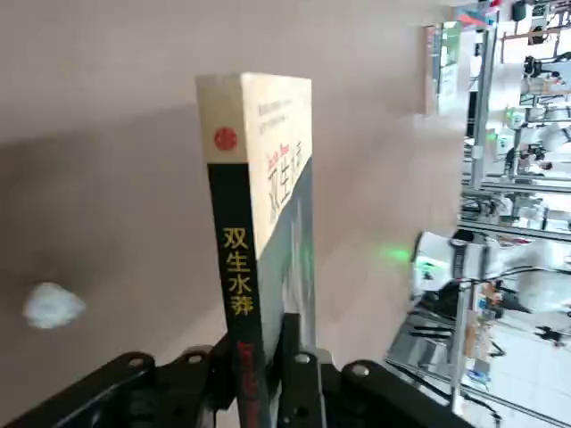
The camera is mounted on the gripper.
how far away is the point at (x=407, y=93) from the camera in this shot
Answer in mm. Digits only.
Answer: 859
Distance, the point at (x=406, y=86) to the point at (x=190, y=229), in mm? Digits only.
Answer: 711
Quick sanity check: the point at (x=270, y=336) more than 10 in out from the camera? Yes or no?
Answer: No.
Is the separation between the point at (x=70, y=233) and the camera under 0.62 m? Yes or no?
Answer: Yes.
